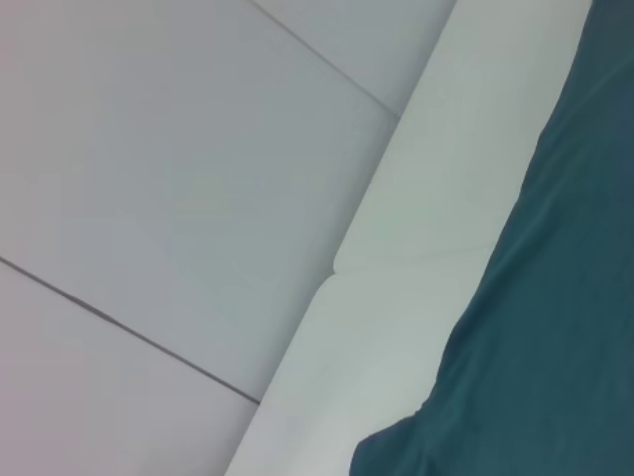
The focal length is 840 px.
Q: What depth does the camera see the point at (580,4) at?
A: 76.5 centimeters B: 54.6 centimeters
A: A
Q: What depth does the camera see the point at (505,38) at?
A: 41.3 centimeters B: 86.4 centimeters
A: B
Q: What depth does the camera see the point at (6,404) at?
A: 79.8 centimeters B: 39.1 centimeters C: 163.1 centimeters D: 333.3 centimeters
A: A
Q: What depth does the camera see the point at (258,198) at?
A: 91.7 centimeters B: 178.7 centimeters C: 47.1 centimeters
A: A
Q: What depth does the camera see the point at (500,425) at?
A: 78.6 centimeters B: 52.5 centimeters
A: B
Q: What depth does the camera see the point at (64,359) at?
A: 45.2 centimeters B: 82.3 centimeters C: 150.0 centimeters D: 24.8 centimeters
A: B
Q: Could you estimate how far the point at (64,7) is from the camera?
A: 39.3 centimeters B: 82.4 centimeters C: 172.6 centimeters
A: B
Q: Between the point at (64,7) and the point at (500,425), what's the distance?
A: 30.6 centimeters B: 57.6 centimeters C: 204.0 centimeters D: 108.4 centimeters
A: B
